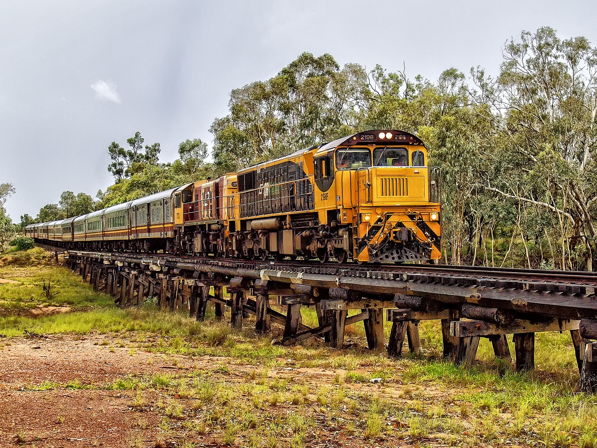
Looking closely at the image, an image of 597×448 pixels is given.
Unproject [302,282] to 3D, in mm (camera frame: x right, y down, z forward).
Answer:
(87, 1266, 14928)

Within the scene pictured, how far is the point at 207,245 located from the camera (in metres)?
28.5

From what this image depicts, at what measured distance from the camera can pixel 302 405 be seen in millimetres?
9246

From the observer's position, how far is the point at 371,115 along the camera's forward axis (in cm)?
4097

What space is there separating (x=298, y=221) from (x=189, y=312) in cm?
704

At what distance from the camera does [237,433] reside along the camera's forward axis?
7806 mm

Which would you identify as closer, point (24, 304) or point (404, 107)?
point (24, 304)

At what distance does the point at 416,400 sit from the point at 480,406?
0.99 m

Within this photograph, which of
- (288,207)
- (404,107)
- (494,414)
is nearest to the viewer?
(494,414)

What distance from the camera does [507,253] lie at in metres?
41.7

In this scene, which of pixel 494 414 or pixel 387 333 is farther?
pixel 387 333

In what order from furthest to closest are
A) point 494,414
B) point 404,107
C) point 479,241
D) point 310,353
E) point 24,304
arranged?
point 479,241 > point 404,107 > point 24,304 > point 310,353 > point 494,414

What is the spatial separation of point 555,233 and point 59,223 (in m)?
49.0

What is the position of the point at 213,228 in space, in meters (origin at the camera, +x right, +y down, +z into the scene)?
(-3.36, 0.17, 27.21)

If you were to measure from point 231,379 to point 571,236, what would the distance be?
28070 mm

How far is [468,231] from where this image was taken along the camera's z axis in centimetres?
4514

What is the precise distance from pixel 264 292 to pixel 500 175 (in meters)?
23.0

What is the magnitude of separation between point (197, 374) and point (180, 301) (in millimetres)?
15432

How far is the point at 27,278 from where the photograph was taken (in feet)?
157

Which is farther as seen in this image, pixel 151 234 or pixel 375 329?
pixel 151 234

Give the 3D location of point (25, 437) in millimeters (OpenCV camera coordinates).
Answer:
(-3056, 2387, 7770)

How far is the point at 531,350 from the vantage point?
10809mm

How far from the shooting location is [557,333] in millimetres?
20739
